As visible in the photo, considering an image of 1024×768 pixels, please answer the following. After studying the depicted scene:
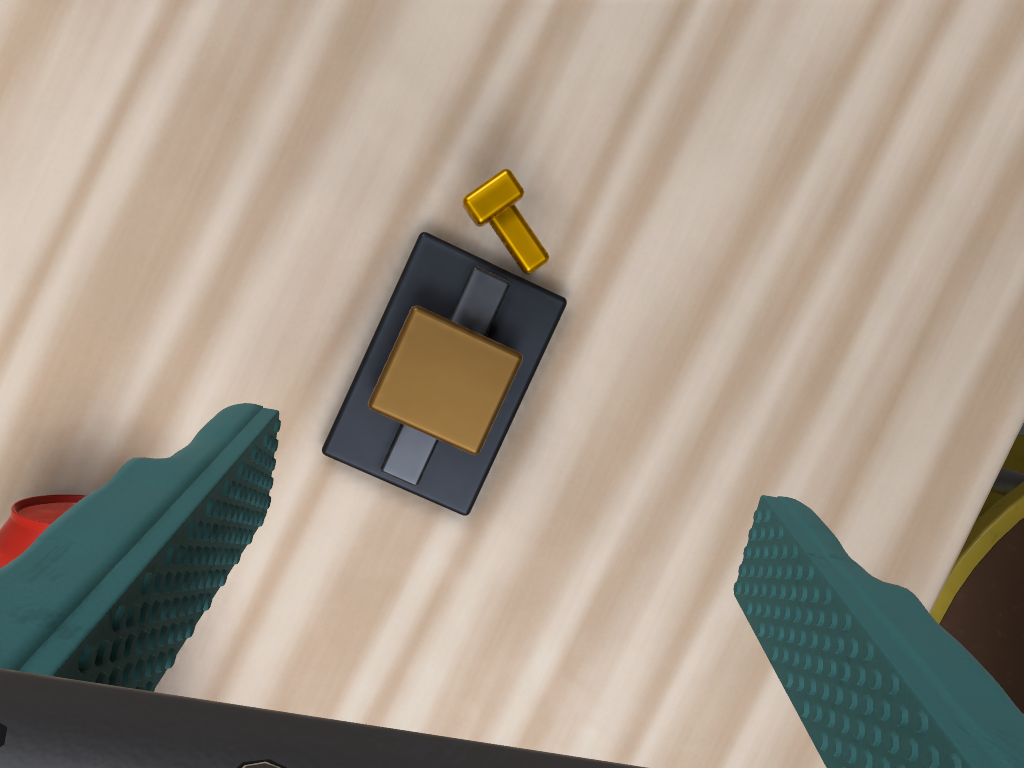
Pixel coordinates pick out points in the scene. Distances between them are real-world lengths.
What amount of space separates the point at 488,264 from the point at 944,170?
0.244 m

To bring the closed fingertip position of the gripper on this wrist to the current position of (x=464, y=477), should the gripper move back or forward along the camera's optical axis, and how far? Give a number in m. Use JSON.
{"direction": "forward", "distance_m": 0.247}

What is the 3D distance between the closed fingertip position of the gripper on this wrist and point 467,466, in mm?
248

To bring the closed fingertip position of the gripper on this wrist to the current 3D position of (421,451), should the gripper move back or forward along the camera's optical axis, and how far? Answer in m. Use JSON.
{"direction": "forward", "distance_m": 0.238}

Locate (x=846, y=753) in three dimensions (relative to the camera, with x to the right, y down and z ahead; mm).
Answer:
(50, 55, 129)

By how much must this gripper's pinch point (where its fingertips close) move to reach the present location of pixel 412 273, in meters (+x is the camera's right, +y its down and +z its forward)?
(-0.048, -0.079, 0.236)

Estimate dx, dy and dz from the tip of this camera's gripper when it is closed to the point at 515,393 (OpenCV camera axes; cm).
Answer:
(0.1, -2.1, 24.6)

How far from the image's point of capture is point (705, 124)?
1.440 feet

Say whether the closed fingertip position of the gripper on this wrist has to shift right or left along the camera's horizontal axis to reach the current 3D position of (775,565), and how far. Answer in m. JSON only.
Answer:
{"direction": "right", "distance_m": 0.050}

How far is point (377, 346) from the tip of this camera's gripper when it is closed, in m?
0.250

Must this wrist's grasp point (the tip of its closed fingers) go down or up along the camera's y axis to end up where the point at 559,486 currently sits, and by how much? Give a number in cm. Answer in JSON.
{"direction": "down", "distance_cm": 2.7}

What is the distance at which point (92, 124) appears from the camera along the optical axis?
413mm

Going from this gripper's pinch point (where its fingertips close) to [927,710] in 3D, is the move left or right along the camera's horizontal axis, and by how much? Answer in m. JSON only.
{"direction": "right", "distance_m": 0.053}

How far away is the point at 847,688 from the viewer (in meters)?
0.134

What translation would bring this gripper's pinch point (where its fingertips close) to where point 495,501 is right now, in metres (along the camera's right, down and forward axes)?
(-0.009, 0.035, 0.261)

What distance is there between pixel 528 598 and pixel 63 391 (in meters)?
0.252

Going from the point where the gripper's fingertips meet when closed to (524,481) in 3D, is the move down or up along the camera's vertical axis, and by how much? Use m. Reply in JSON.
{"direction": "down", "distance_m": 0.024}

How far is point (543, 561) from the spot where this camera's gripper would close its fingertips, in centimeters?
27.5

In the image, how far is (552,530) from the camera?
1.474ft

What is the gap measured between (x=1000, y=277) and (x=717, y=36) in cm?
19.6
